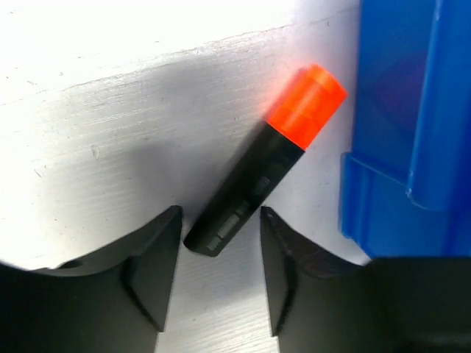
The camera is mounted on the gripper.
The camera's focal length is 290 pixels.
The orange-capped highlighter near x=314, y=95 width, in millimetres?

21 mm

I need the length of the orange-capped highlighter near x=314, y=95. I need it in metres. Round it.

0.11 m

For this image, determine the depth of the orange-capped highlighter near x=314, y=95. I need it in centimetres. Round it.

12 cm

